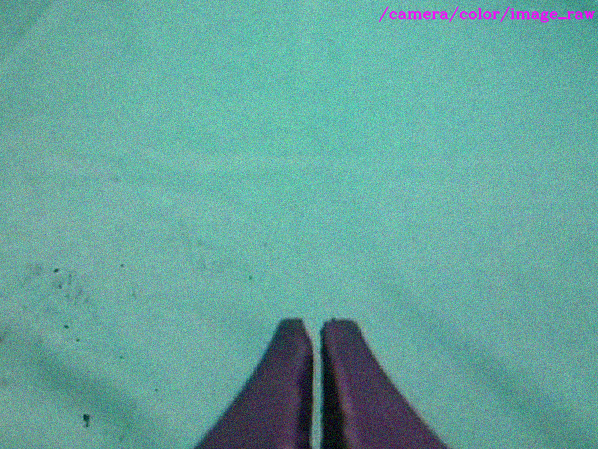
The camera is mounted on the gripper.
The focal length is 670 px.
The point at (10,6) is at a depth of 607 mm.
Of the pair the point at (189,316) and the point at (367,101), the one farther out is the point at (367,101).
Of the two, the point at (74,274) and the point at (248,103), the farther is the point at (248,103).
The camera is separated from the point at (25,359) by 296 mm.
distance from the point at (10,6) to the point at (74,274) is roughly 385 mm
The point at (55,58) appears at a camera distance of 517 mm.
